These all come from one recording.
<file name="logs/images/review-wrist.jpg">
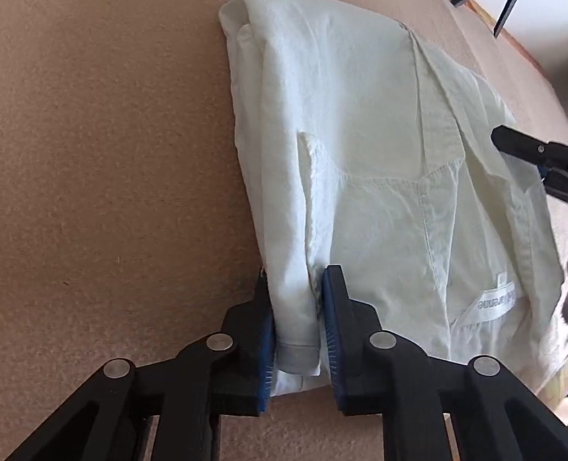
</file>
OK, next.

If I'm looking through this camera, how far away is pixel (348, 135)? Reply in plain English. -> The picture puts pixel (348, 135) at a depth of 16.0 centimetres.
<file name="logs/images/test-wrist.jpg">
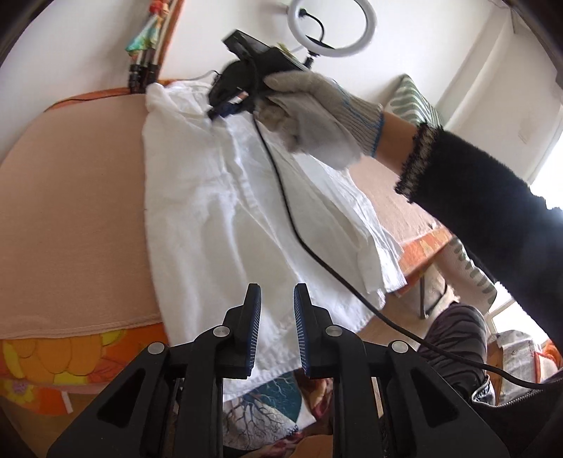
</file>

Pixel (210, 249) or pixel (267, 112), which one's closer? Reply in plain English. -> Of the two, pixel (267, 112) and pixel (210, 249), the one nearest the camera is pixel (210, 249).
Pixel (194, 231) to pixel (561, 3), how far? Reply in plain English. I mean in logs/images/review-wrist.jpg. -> As the crow flies, pixel (194, 231) to pixel (561, 3) is 84.9 centimetres.
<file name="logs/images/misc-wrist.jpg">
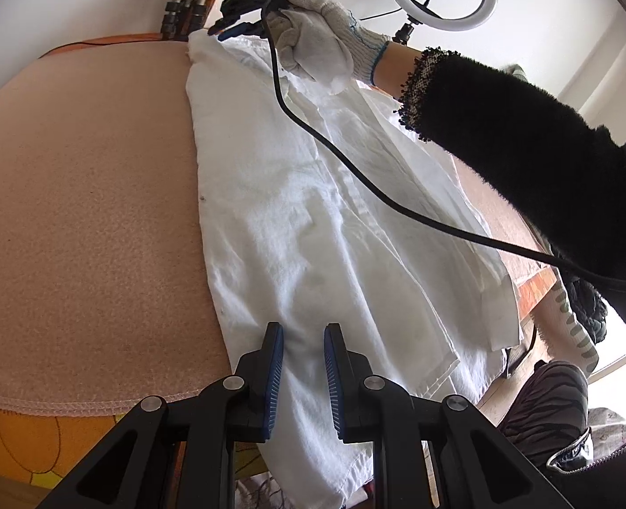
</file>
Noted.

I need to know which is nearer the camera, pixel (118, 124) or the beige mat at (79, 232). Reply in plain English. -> Looking at pixel (118, 124) and the beige mat at (79, 232), the camera sits closer to the beige mat at (79, 232).
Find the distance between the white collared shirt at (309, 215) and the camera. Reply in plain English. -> From the viewpoint of this photo, the white collared shirt at (309, 215) is 17.1 centimetres away.
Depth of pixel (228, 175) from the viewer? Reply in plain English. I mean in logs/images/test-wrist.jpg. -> Seen from the camera, pixel (228, 175) lies at a depth of 27.2 centimetres.
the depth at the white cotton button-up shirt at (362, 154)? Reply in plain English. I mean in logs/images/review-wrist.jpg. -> The white cotton button-up shirt at (362, 154) appears at a camera distance of 16.2 centimetres.
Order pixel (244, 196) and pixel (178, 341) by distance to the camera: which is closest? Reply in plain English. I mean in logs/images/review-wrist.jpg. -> Pixel (244, 196) and pixel (178, 341) differ in depth, and the closer of them is pixel (178, 341).
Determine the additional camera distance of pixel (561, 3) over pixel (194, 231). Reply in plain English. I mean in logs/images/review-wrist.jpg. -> Along the optical axis, pixel (561, 3) is offset behind pixel (194, 231) by 26.2 centimetres.
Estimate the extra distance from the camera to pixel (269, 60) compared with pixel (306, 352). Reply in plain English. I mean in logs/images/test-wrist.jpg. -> Behind pixel (306, 352), at a greater camera distance, sits pixel (269, 60), by 11.0 centimetres.
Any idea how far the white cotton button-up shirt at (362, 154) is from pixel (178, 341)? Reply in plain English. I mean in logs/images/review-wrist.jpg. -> Straight-line distance, the white cotton button-up shirt at (362, 154) to pixel (178, 341): 12.4 centimetres.
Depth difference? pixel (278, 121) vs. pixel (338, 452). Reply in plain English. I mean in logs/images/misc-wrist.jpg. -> Relative to the camera, pixel (278, 121) is deeper than pixel (338, 452) by 12.5 centimetres.
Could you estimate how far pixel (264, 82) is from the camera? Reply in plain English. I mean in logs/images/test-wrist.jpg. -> Measured from the camera, pixel (264, 82) is 20.1 centimetres away.
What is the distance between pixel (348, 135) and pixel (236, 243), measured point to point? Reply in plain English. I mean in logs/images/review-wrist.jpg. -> The real-world distance between pixel (348, 135) and pixel (236, 243) is approximately 7.6 centimetres.
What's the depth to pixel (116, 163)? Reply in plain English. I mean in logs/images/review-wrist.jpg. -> From where the picture was taken, pixel (116, 163) is about 14.4 centimetres away.
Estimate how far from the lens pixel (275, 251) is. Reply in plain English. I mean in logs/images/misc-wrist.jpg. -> Seen from the camera, pixel (275, 251) lies at a depth of 14.4 centimetres.
